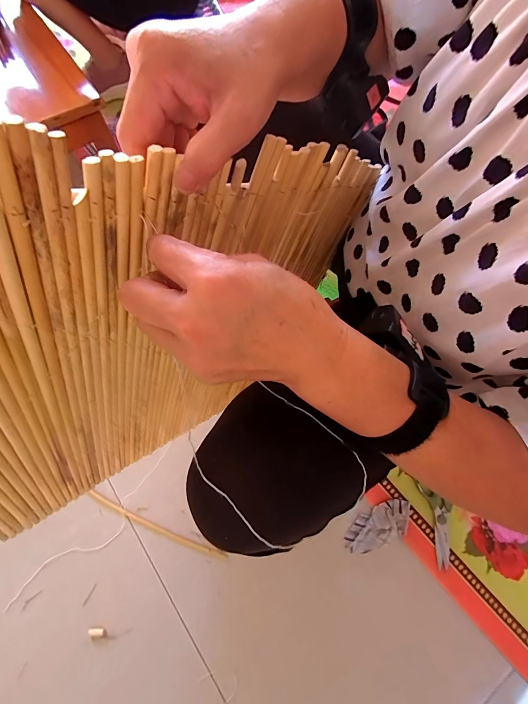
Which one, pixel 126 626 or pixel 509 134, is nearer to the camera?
pixel 509 134

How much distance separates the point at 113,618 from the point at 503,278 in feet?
2.556

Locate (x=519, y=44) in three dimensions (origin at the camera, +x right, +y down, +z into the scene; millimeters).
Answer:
(133, -161, 157)

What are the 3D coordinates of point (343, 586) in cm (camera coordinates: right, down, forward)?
(31.0, 91.0, 116.9)

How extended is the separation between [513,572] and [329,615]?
0.718m

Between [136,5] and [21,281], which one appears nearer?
[21,281]

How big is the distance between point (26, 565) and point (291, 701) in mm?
736

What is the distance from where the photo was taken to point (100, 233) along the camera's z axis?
0.593 feet

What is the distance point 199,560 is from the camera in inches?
23.22

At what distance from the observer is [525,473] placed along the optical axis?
0.647ft

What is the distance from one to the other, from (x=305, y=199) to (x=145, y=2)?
2.876ft

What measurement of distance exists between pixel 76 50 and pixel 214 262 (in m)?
1.367

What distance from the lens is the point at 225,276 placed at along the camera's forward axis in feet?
0.475

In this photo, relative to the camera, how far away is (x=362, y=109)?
0.767ft

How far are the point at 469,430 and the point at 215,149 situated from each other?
0.769ft

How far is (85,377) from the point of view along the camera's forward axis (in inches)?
10.48

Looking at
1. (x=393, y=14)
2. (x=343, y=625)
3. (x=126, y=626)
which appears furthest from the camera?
(x=343, y=625)

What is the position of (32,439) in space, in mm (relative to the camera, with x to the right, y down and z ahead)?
(-215, 81, 279)

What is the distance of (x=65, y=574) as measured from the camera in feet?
1.863

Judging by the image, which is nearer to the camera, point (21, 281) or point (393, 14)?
point (21, 281)

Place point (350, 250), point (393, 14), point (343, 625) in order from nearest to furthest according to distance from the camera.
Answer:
point (393, 14), point (350, 250), point (343, 625)

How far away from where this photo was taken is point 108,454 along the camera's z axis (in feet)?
1.363

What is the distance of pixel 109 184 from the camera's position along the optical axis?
6.50 inches
